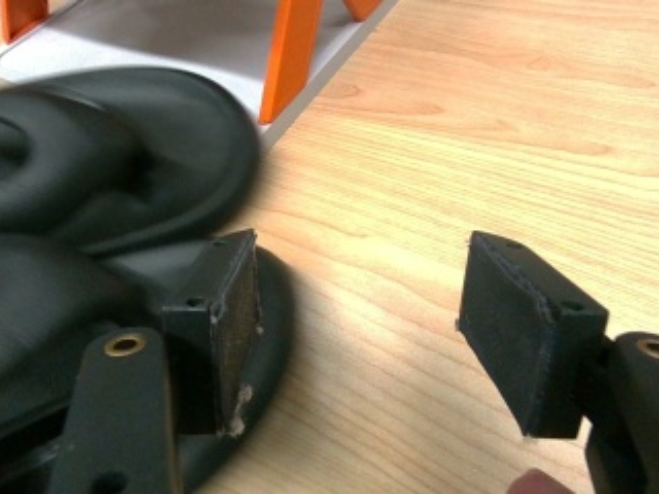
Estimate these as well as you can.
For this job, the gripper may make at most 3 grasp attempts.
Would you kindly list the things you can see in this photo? I can see a pair of dark slippers, a black two-fingered gripper, orange upright pieces, a whitish board and a wood-grain surface.
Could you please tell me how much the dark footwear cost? Sorry, I can't tell its price.
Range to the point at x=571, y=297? approximately 8 cm
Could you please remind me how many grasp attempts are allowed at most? At most 3 grasp attempts are allowed.
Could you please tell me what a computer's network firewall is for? Filtering network traffic to block unwanted connections.
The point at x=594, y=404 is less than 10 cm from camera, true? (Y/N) Y
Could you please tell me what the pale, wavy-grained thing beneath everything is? It is a surface with a light wood-grain finish.
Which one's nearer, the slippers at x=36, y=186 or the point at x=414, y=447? the point at x=414, y=447
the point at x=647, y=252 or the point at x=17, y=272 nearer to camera the point at x=17, y=272
